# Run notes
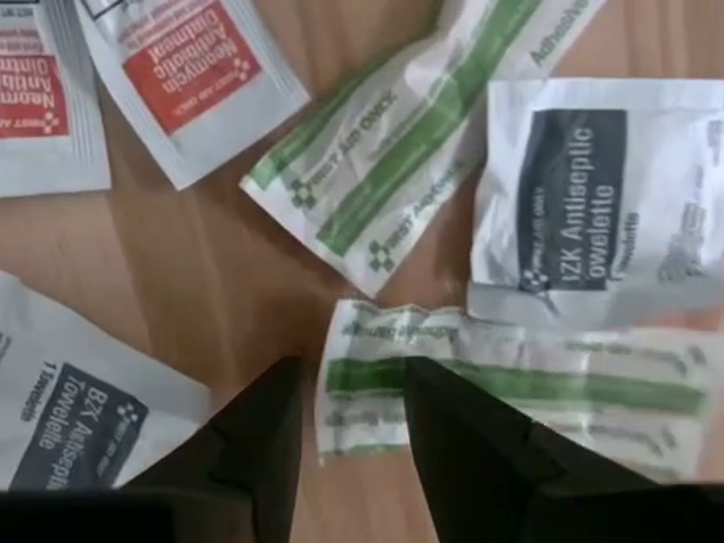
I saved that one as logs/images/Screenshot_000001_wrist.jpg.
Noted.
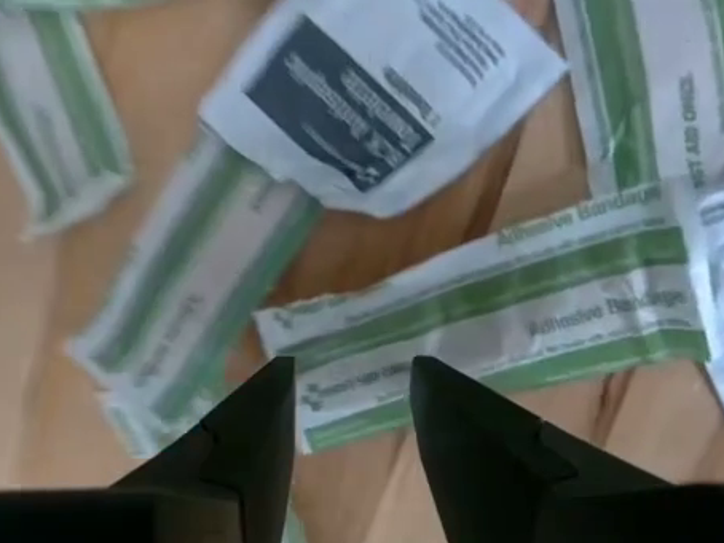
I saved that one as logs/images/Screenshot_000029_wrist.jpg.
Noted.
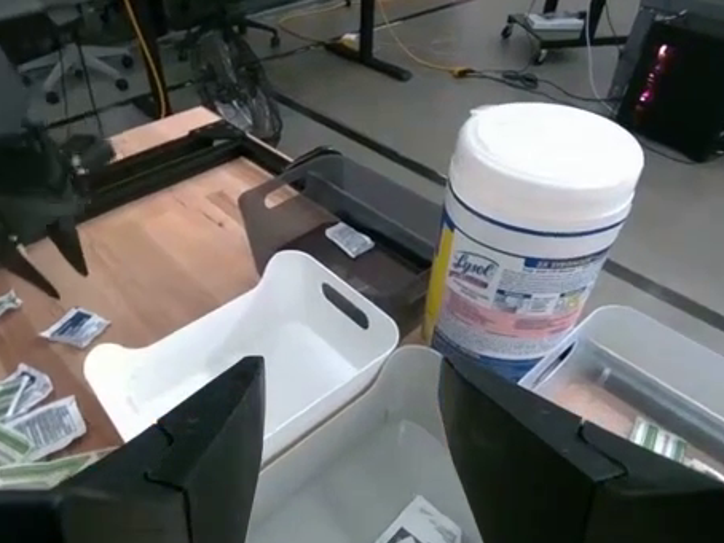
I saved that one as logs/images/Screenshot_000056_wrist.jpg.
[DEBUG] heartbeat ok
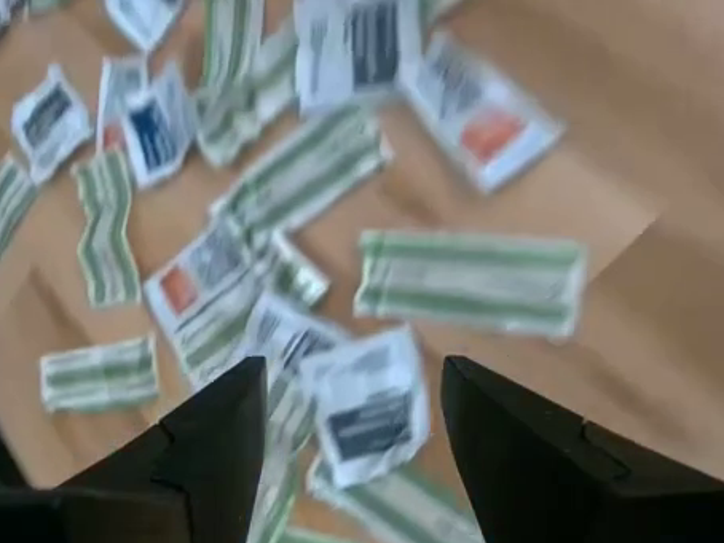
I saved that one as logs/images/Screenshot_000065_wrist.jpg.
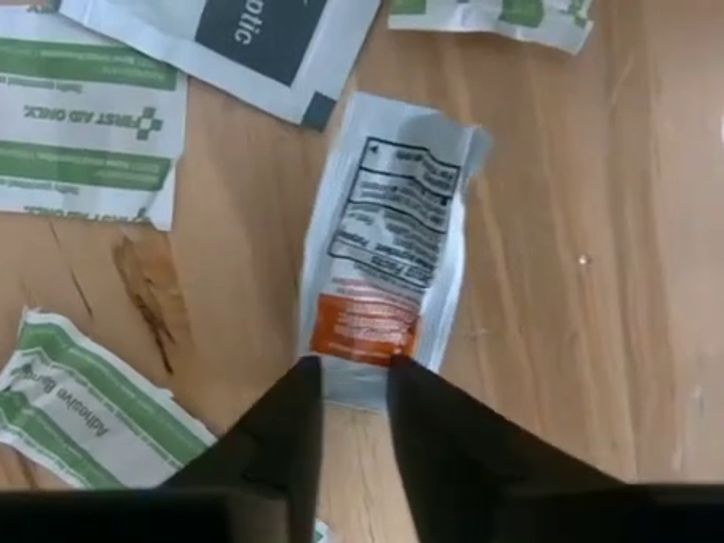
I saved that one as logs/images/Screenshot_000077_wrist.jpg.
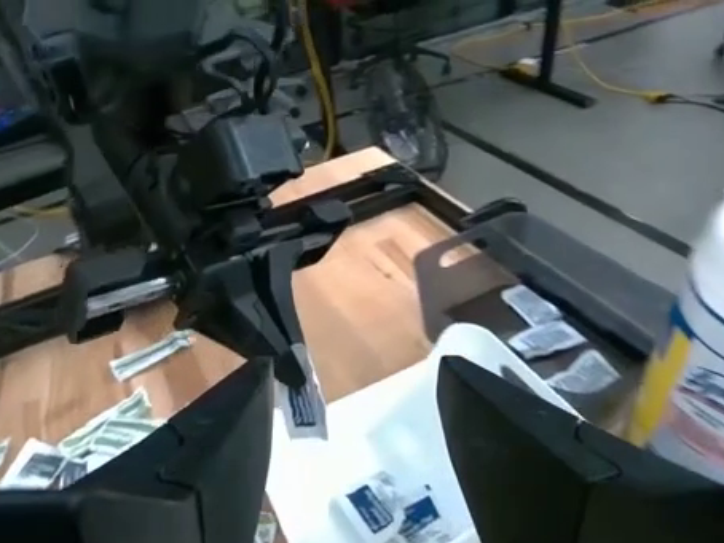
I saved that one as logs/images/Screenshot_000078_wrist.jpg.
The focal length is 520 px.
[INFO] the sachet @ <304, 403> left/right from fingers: Left: 0.016 m.
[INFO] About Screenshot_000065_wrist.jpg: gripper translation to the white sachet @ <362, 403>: Right: 0.010 m, down: 0.065 m, forward: 0.087 m.
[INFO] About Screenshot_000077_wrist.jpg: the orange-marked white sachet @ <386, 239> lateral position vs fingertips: Right: 0.003 m.
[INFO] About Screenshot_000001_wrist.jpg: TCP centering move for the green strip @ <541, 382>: Right: 0.041 m, down: 0.005 m.
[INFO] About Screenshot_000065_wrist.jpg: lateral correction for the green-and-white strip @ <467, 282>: Right.
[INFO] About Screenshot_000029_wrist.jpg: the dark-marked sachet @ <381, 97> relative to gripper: Right: 0.004 m, up: 0.055 m, forward: 0.018 m.
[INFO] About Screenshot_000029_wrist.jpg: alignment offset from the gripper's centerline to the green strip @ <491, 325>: Right: 0.027 m, up: 0.009 m.
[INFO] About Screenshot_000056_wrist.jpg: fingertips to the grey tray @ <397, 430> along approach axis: 0.237 m.
